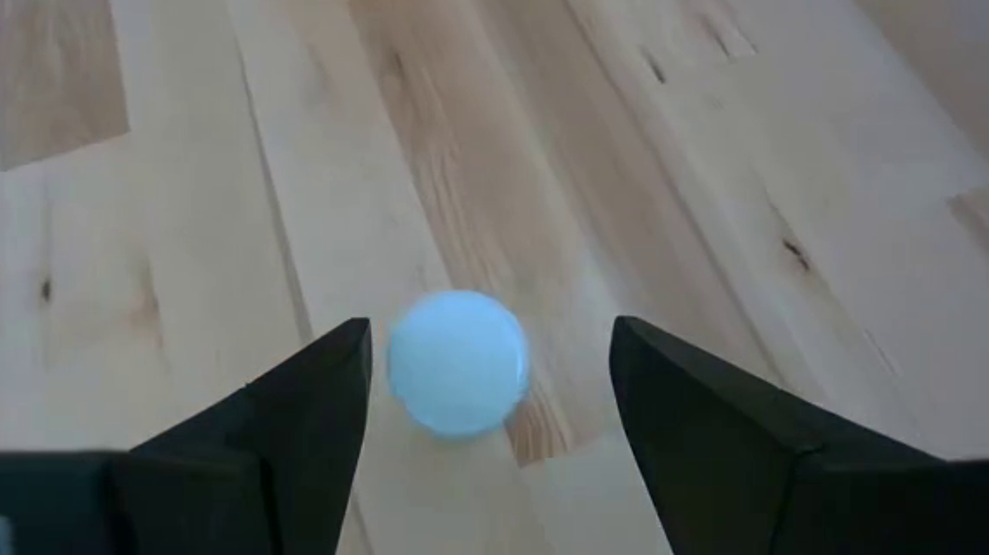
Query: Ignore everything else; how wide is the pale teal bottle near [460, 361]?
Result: 0.026 m
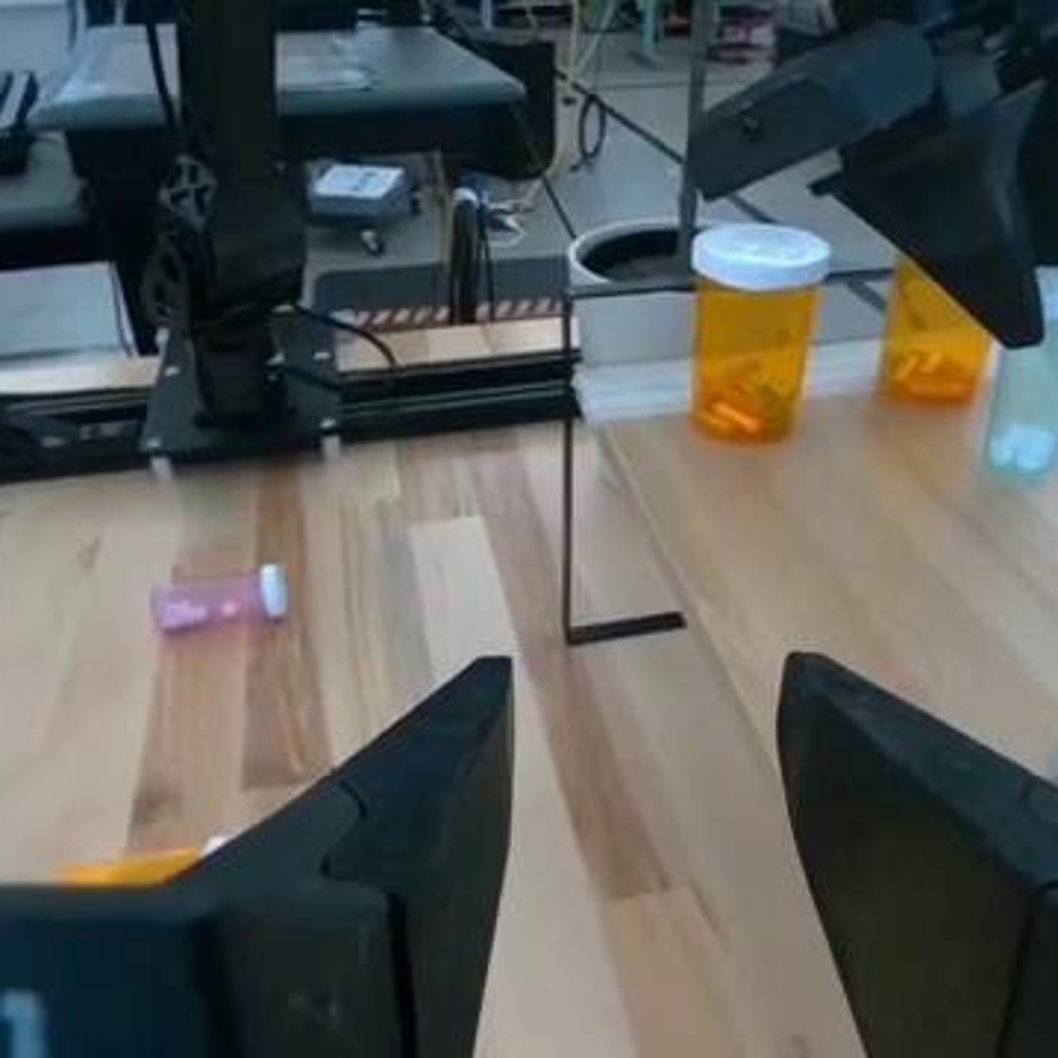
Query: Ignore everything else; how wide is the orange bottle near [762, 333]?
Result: 0.040 m
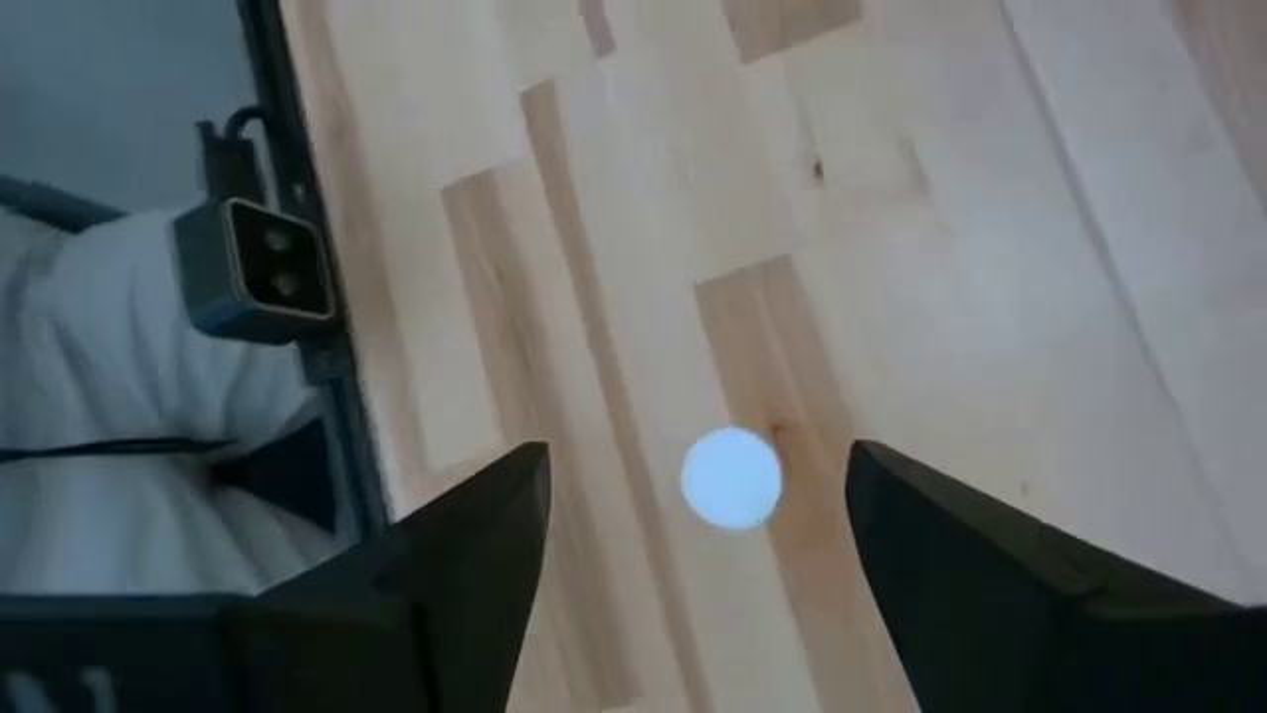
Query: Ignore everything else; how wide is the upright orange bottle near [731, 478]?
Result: 0.028 m
